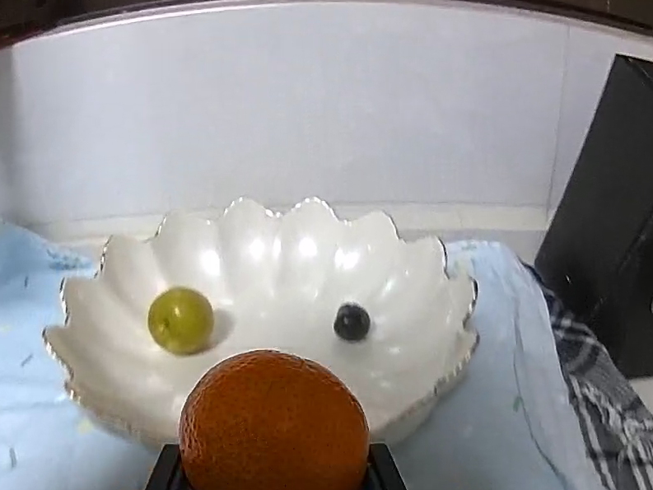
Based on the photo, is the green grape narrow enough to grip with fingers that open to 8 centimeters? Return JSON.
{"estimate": true}

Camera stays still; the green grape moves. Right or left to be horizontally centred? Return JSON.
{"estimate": "right"}

